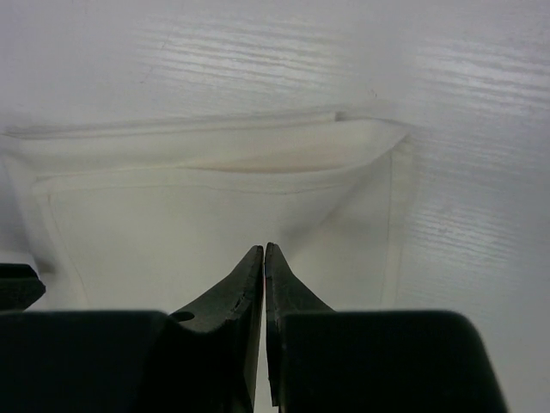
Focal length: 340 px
From the viewpoint of this photo, pixel (471, 304) is 18.1 cm away.
The scene depth at pixel (347, 149) is 17.3 cm.
Seen from the camera, of pixel (2, 210) and pixel (226, 61) the further one is pixel (2, 210).
As for pixel (496, 142) and pixel (15, 151), the farther away is pixel (15, 151).
A straight line from pixel (15, 151) to pixel (246, 83) would be 18.1 cm long.
